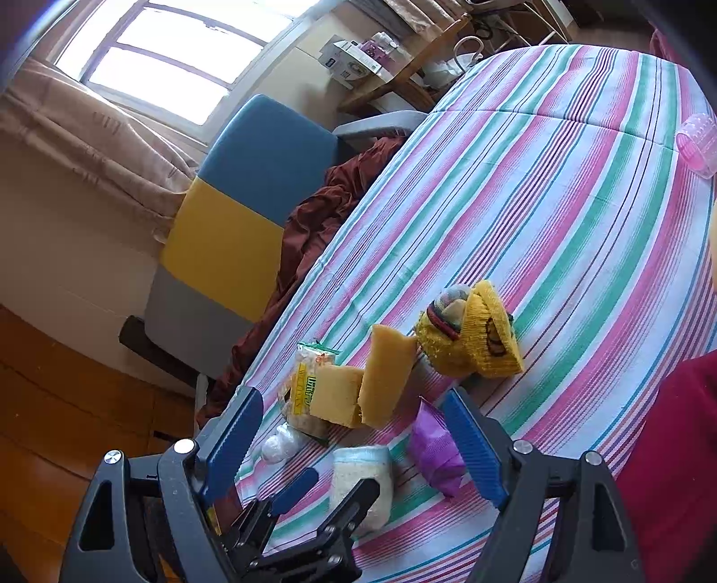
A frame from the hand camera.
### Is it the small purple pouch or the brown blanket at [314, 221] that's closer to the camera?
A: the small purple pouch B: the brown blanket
A: the small purple pouch

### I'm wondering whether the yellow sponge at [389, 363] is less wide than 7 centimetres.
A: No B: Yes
B: Yes

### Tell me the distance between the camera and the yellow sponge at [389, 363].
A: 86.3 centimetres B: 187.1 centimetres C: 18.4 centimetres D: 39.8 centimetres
C: 18.4 centimetres

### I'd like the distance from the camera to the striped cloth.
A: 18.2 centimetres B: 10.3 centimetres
A: 18.2 centimetres

